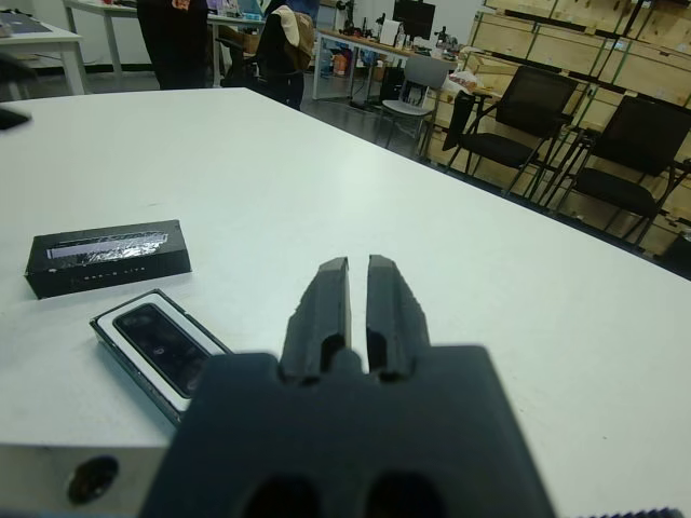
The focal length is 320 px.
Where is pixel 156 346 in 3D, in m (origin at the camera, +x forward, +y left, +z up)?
(0.212, 0.133, -0.046)

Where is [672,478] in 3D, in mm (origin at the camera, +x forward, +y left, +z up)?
(225, -234, -149)

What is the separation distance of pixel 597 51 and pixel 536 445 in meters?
2.80

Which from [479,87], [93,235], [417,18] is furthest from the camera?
[417,18]

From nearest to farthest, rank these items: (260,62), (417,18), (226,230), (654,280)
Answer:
(226,230) → (654,280) → (260,62) → (417,18)

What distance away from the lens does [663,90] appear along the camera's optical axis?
6.125 ft

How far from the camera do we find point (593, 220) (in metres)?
2.23

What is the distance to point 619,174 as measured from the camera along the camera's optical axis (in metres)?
2.08

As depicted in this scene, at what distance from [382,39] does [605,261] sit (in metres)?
3.74

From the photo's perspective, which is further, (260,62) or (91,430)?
(260,62)

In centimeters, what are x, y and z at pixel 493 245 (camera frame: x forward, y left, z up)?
(44.2, -19.0, 4.3)

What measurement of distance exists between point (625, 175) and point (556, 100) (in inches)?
26.16

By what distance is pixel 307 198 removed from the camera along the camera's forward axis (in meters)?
0.45

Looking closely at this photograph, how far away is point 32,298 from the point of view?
0.809ft

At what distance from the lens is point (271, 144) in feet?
1.92

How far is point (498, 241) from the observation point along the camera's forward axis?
45.6 cm

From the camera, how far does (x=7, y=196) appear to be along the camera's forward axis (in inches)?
13.31

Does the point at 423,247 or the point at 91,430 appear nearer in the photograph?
the point at 91,430

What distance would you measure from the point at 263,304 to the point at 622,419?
0.32 metres

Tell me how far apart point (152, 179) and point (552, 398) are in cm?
50.7

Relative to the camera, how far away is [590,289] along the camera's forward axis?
40.1cm

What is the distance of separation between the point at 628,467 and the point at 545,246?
1.030ft
